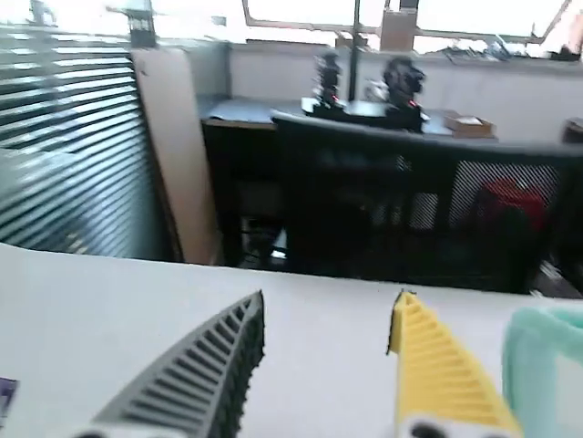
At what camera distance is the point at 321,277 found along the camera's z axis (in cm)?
52.9

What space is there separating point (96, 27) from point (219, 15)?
1.109 m

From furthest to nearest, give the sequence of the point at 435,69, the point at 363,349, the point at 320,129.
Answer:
the point at 435,69 > the point at 320,129 > the point at 363,349

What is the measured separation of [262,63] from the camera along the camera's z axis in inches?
79.29

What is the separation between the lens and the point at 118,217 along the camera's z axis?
1.004 meters

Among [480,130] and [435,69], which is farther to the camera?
[435,69]

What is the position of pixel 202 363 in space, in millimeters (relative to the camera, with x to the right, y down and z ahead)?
(-20, 32, 92)

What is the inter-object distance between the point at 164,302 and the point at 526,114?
233.6 cm

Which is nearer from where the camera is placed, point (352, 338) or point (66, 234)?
point (352, 338)

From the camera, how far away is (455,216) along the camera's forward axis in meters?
0.667

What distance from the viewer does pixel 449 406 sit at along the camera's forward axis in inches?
3.14

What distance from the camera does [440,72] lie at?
215.1 cm

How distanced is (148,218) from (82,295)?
68.8 centimetres

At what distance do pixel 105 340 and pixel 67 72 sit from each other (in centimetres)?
63.8

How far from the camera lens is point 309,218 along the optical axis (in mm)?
721

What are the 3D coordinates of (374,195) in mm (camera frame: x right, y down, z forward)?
(135, -41, 659)

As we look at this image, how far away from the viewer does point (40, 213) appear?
0.768 m

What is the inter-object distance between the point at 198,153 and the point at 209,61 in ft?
1.715

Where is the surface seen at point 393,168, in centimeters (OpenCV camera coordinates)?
(15.4, -8.0, 62.0)

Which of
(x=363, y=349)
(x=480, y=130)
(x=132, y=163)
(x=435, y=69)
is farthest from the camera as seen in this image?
(x=435, y=69)

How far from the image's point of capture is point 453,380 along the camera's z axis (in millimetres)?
87

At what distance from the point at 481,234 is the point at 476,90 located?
5.858ft

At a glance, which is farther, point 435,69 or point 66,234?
point 435,69
